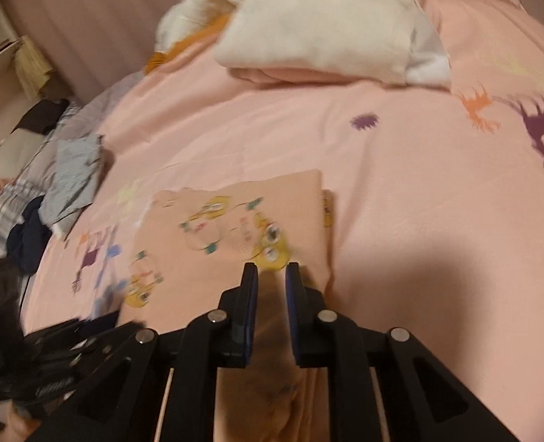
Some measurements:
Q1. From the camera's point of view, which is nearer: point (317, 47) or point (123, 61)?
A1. point (317, 47)

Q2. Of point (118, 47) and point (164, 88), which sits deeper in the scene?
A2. point (118, 47)

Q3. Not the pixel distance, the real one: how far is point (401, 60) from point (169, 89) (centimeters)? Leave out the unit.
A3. 38.1

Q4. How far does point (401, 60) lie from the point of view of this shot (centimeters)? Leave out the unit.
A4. 16.1

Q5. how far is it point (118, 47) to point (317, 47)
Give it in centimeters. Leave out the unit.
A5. 131.0

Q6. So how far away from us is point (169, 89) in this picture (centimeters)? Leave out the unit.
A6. 35.8

